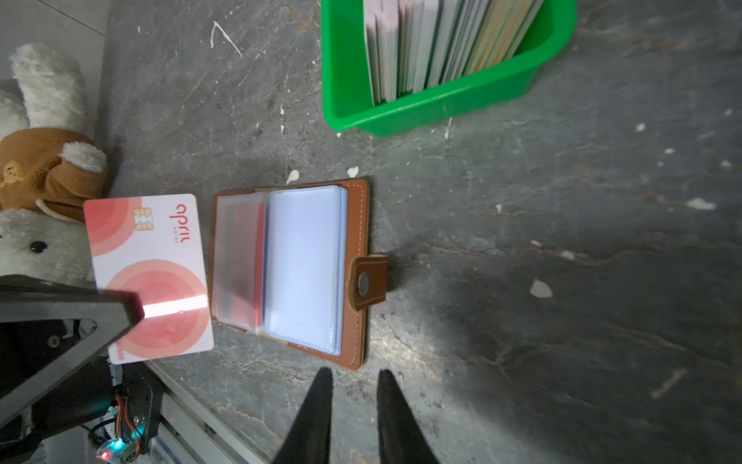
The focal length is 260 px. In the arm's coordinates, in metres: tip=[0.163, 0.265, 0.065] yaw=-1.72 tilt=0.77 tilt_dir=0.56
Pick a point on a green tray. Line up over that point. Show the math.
Green tray: pixel (341, 33)
Going straight down, the gripper lands at: (406, 341)
Gap right in the picture ≈ -0.019 m
Gap up in the picture ≈ 0.151 m
Picture right, in the arm's axes = (cos(yaw), sin(yaw)) = (cos(-1.72), sin(-1.72)) = (-0.149, -0.989)
Picture up, in the arm's axes = (-sin(yaw), cos(yaw)) = (0.989, -0.149)
Move = gap right × picture right + gap up × picture up = -0.019 × (-0.149, -0.989) + 0.151 × (0.989, -0.149) = (0.152, -0.004) m
New position = tip + move = (0.163, 0.265) + (0.152, -0.004) = (0.315, 0.261) m
Length of the move = √(0.152² + (-0.004)²) = 0.152 m
Lined up already (within 0.02 m)? 0.152 ≥ 0.02, so no
